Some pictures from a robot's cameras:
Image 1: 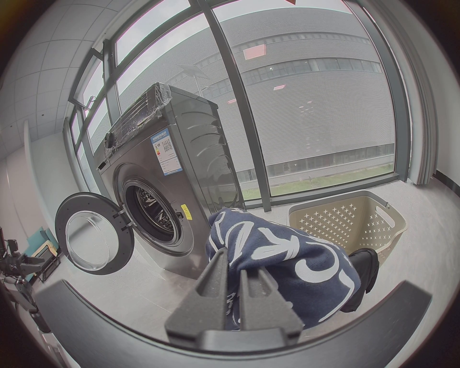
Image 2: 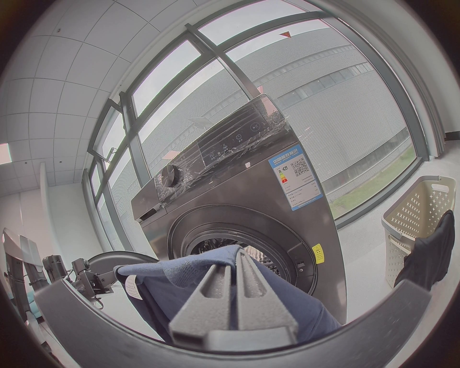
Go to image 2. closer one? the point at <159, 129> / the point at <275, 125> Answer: It's the point at <275, 125>.
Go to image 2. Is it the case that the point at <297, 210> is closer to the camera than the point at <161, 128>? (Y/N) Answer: Y
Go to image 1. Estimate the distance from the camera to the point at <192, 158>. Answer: Estimated at 32.8 cm.
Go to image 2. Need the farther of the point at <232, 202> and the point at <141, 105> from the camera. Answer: The point at <141, 105>, I'd say.
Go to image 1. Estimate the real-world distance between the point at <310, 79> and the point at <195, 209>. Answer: Best guess: 112.3 cm.
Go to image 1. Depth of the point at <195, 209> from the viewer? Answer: About 33.6 cm from the camera.
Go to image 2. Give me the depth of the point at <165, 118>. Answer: Its depth is about 129.7 cm.
